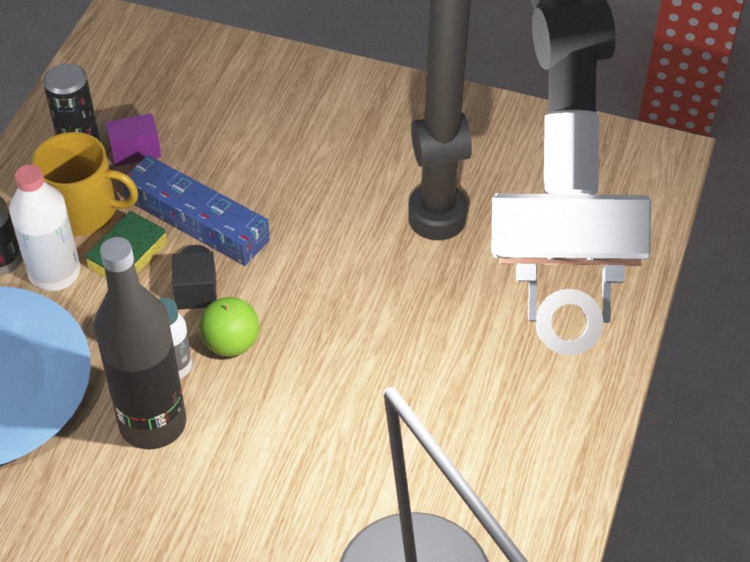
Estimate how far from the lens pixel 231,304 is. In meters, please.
1.69 m
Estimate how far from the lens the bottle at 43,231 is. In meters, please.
1.70 m
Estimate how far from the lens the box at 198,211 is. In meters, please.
1.81 m
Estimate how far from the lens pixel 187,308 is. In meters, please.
1.77 m
